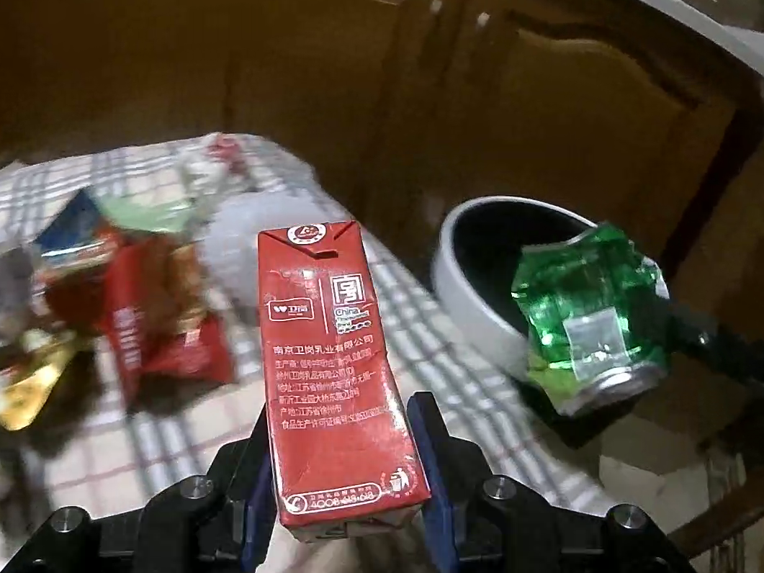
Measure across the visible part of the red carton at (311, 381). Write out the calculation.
Physical span ~ 2.9 cm
Edge pixels: (265, 388), (390, 372)
Span in the image = sqrt((390 - 265)**2 + (388 - 372)**2) = 126 px
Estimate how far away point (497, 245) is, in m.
0.39
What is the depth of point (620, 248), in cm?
17.3
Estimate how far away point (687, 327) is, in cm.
14.2
